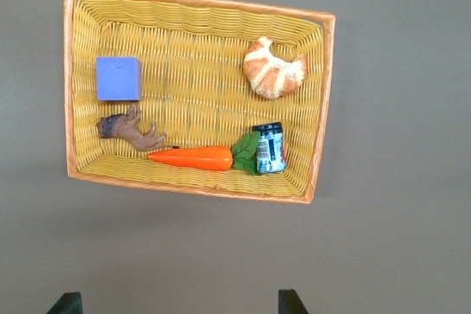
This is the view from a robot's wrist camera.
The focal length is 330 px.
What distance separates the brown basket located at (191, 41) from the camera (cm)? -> 54.4 centimeters
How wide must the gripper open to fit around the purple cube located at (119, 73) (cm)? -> 6.5 centimeters
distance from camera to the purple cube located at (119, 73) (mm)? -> 493 millimeters
